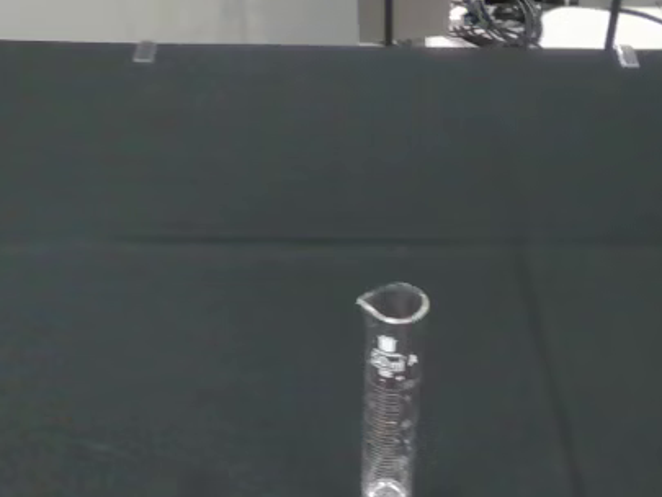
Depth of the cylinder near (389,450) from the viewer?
~48.7 cm
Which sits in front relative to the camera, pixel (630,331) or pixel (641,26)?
pixel (630,331)
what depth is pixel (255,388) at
~66.7 cm
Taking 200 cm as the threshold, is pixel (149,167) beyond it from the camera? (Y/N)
N
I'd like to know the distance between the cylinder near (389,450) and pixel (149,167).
~45.9 cm
